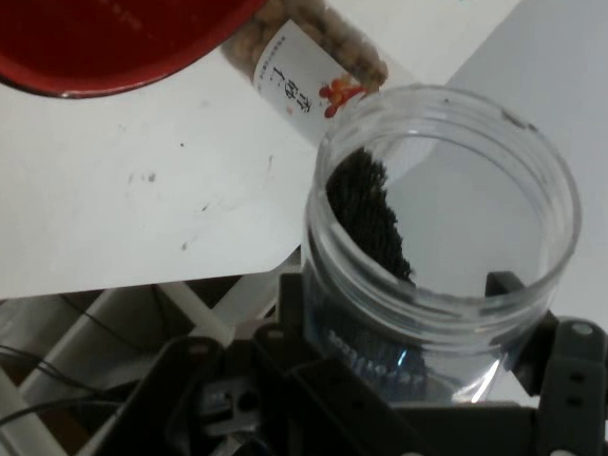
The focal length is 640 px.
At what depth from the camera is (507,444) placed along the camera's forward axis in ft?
0.35

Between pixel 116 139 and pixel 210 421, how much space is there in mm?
254

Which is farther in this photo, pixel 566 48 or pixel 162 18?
pixel 566 48

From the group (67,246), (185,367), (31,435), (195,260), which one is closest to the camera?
(185,367)

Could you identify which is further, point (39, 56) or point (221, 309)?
point (221, 309)

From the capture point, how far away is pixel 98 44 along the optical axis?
22.4cm

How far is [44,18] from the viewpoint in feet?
0.69

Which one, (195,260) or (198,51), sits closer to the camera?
(198,51)

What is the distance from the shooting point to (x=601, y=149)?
777 millimetres

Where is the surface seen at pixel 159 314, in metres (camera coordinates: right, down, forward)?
(-0.293, 0.175, 1.300)

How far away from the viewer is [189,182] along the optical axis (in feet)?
1.49

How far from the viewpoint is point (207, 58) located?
36.2 cm

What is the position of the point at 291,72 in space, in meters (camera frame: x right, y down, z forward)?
(-0.006, -0.081, 0.332)

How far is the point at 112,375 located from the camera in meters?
1.56

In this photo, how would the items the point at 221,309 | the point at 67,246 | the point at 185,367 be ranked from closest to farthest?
1. the point at 185,367
2. the point at 67,246
3. the point at 221,309

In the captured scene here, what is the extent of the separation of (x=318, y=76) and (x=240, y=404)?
8.78 inches

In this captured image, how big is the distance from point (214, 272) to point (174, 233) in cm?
13.8

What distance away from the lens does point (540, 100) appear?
806 millimetres

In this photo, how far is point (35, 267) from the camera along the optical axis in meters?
0.39

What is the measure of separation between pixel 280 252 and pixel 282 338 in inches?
24.24

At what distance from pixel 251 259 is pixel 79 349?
791 millimetres

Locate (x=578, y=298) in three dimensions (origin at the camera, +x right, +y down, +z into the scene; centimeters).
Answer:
(34.8, 8.9, 81.8)

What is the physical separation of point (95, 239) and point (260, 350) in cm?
31.0
